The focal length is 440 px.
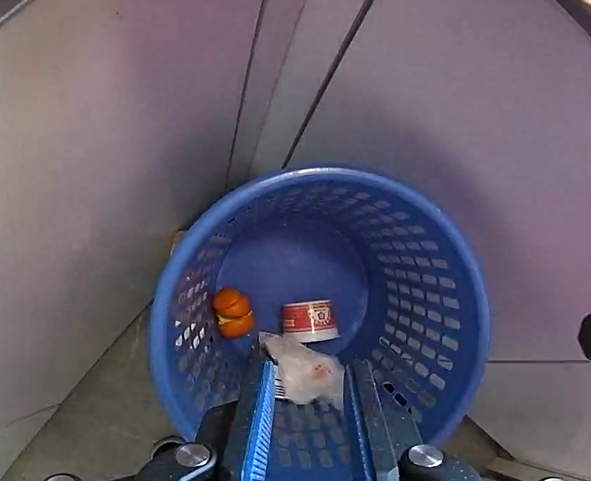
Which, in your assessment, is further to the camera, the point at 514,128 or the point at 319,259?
the point at 319,259

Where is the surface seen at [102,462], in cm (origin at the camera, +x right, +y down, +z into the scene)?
(-37.1, 41.5, 69.5)

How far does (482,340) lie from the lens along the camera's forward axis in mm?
302

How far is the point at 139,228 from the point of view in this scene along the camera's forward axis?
39.5cm

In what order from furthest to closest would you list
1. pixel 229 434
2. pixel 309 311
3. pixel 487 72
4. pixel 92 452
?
pixel 92 452, pixel 309 311, pixel 487 72, pixel 229 434

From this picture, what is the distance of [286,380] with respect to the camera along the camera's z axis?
1.447 feet

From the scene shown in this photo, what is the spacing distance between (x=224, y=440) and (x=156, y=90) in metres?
0.214

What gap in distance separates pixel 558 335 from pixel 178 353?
0.358 meters

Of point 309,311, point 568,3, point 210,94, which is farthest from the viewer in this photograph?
point 309,311

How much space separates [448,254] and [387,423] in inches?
9.98

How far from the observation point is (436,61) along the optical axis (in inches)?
10.18

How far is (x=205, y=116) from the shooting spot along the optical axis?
32.7cm

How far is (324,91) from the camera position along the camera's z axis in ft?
1.199

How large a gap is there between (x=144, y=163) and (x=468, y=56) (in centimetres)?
23.0

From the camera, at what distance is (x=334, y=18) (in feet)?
0.947

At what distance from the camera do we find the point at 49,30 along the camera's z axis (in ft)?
0.429

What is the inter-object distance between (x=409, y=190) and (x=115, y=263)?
0.937ft

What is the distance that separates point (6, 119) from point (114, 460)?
75.8 centimetres

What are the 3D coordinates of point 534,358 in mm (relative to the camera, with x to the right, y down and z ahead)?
(276, 133, 437)

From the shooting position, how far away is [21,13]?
11.2cm

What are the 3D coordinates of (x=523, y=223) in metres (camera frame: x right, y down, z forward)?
(0.178, -0.015, 0.309)

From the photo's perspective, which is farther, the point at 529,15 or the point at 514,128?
the point at 514,128

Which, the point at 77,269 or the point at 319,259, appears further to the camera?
the point at 319,259
